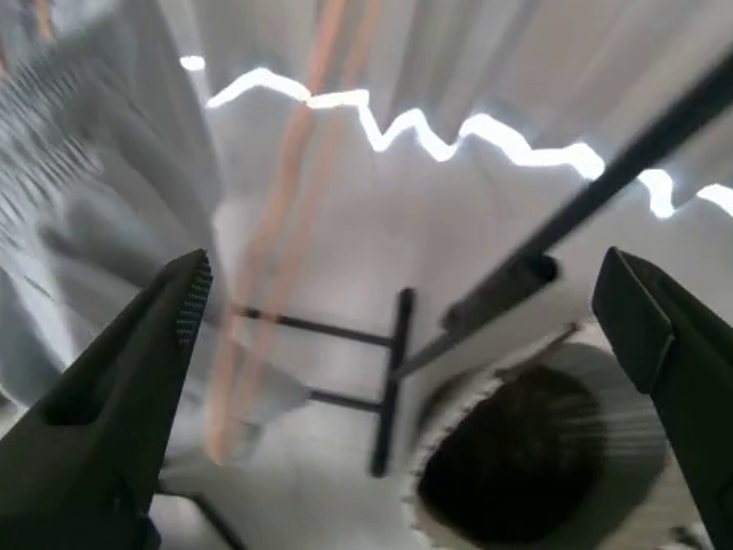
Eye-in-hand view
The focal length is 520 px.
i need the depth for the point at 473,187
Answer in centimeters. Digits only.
133.2
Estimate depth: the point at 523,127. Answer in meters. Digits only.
1.311
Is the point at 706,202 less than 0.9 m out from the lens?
Nope
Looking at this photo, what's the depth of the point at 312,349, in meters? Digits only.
1.131
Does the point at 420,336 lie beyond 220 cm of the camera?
Nope
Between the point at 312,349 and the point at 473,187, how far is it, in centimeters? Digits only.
58.9
